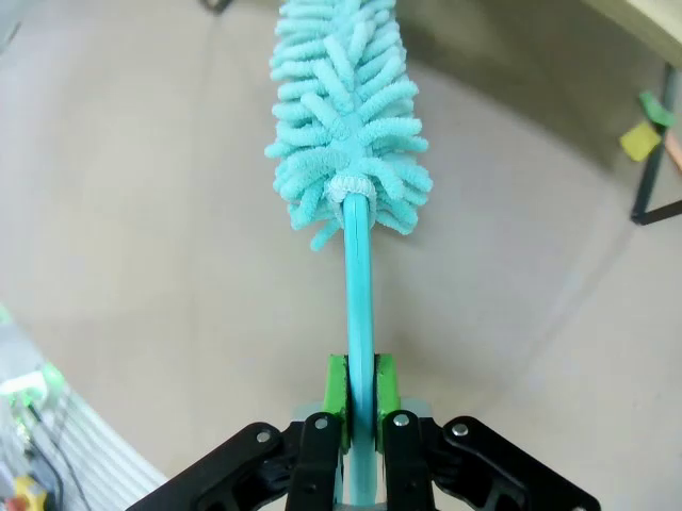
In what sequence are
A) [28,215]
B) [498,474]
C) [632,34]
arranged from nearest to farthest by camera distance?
[498,474] < [632,34] < [28,215]

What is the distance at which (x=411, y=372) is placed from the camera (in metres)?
0.256

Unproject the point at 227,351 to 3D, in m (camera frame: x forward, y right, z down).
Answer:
(0.279, -0.085, 0.067)

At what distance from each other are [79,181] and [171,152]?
0.377 ft

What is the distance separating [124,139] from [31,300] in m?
0.206

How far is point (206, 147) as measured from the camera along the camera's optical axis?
28.7 centimetres

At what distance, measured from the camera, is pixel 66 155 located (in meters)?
0.316

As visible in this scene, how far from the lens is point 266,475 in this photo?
9.4 centimetres

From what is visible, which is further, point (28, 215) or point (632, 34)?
point (28, 215)

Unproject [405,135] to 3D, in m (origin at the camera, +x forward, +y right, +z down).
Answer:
(0.140, 0.025, -0.049)

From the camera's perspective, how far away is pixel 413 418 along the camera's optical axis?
0.339 ft

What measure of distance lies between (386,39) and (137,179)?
0.812 feet

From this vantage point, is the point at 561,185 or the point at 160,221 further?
the point at 160,221

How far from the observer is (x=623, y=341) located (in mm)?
229

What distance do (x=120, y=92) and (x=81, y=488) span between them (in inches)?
24.13

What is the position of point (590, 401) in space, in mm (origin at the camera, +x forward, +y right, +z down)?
(232, 188, 103)

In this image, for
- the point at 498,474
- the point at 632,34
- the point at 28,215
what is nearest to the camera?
the point at 498,474

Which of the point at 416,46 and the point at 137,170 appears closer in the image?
the point at 416,46

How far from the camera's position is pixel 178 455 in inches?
11.24

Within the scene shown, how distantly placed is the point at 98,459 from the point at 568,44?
77.5cm

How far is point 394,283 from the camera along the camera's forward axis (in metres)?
0.260

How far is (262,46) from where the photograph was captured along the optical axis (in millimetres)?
283

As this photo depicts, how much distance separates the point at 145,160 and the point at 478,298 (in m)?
0.290
